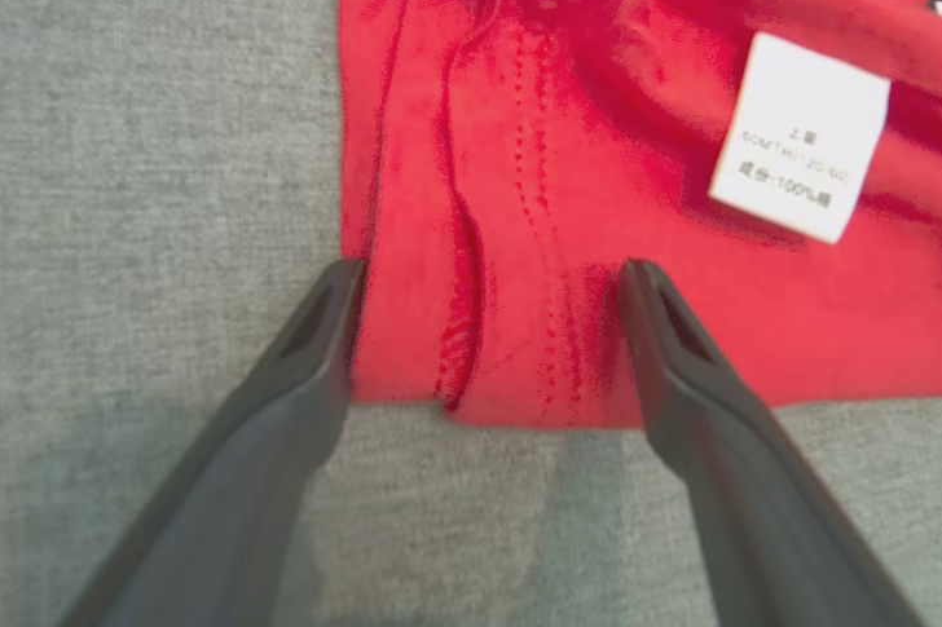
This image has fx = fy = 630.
Query: Would someone who claims the white label at <811, 107> lies left of the image centre be mistaken?
Result: yes
Query: Hit the white label at <811, 107> from its left side, as seen in the image: would it move toward the picture's middle?
Result: no
